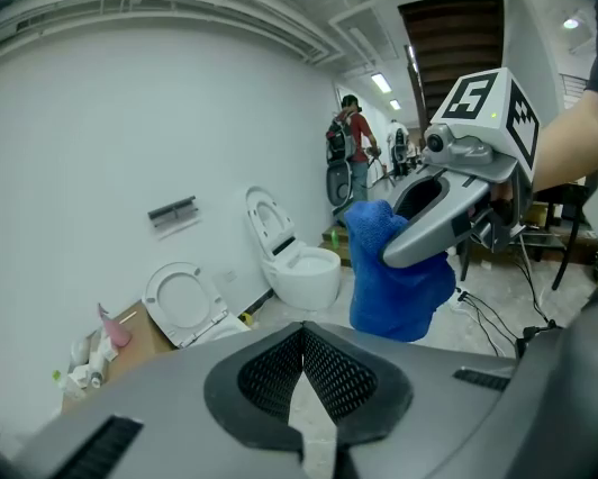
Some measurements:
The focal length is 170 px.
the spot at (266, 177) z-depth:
1.49 m
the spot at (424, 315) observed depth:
0.14 m
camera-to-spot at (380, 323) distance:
0.15 m
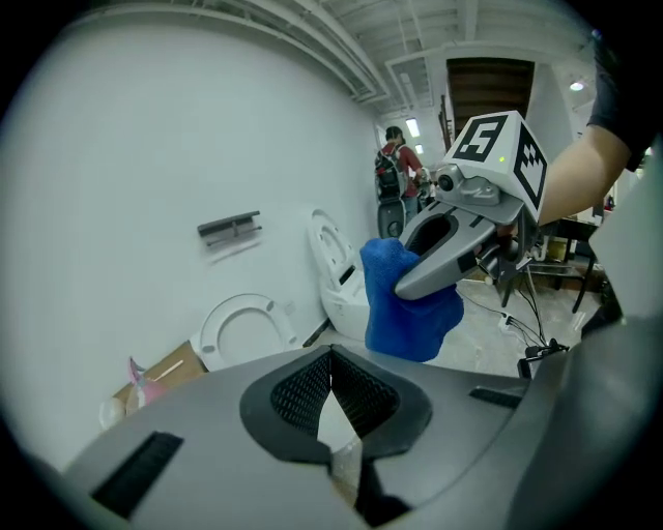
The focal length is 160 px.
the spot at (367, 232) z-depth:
2.04 m
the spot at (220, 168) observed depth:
0.60 m
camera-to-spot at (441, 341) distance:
0.16 m
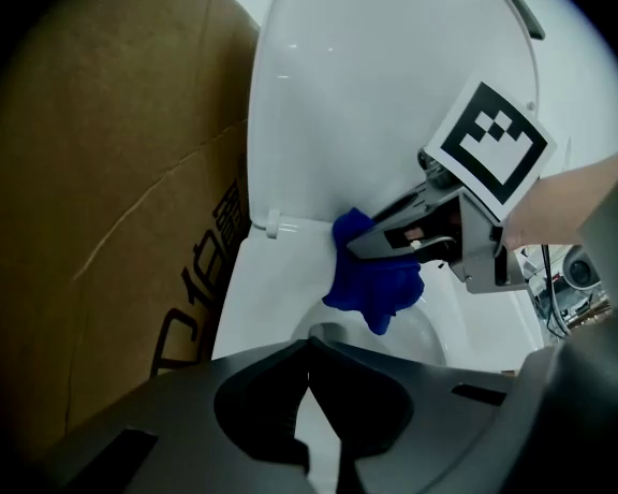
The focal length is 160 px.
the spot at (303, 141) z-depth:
0.15 m
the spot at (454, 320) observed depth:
0.19 m
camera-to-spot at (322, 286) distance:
0.18 m
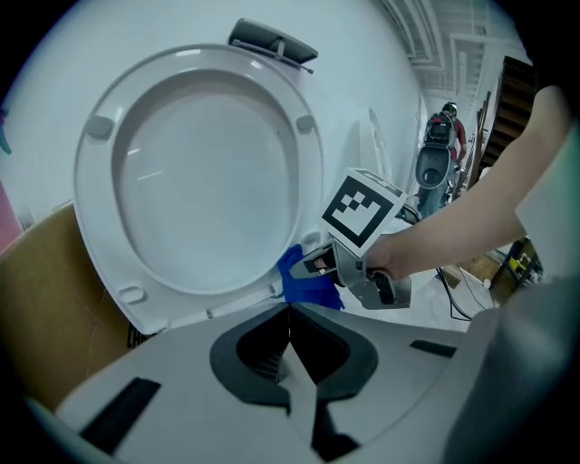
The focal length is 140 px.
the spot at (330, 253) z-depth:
0.16 m
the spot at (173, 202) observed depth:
0.13 m
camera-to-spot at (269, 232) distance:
0.23 m
